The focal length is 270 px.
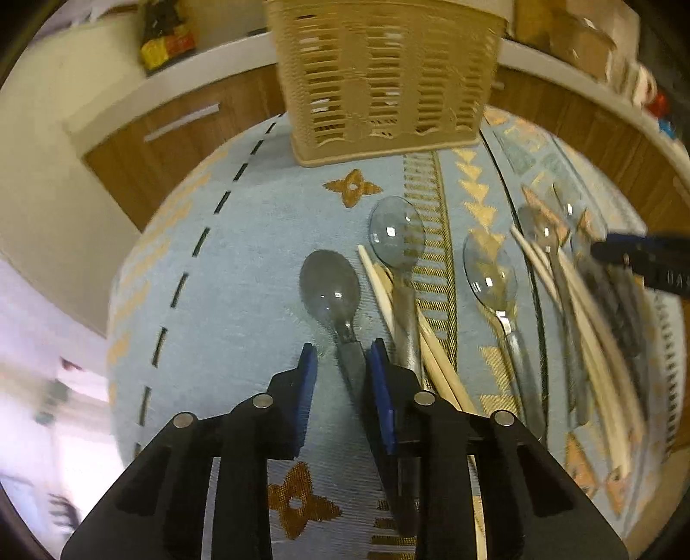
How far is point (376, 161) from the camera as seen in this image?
8.21 inches

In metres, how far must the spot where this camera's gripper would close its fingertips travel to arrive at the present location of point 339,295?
0.032

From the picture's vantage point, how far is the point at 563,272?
0.141 metres

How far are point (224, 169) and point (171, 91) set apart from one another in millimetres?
219

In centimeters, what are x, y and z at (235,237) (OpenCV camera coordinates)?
(-7.8, -3.4, 17.6)

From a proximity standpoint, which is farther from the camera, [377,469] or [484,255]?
[484,255]

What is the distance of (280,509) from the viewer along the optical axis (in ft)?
0.308

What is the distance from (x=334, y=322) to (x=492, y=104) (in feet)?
1.669

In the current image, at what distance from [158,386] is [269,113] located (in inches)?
15.40

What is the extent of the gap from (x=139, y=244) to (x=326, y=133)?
193 mm

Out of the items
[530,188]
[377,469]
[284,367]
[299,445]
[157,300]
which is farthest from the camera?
[530,188]

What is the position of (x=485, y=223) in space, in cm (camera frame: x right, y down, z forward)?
(10.2, -4.5, 17.0)

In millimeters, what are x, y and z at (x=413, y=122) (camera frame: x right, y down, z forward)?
(58, -138, 188)

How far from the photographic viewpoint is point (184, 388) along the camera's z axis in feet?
0.414

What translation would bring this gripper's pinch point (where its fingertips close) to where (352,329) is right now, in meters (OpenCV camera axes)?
(0.004, -0.012, 0.008)

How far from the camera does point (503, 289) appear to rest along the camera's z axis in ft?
0.471

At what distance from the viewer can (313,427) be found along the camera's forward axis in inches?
4.56

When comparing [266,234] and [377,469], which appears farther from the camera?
[266,234]

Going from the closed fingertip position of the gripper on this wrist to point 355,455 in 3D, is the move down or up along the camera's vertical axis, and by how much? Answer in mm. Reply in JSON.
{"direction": "down", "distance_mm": 47}

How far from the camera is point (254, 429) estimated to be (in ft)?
0.215

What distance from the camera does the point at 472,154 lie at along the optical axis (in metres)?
0.213

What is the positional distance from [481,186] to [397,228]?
9.4 centimetres

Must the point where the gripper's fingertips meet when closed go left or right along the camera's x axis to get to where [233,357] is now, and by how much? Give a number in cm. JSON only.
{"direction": "left", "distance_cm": 6.2}

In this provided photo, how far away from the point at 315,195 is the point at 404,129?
9.8 cm

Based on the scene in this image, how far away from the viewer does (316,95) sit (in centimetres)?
15.5

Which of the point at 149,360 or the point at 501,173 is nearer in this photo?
the point at 149,360

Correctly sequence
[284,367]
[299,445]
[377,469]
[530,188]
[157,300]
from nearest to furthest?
[299,445] → [377,469] → [284,367] → [157,300] → [530,188]
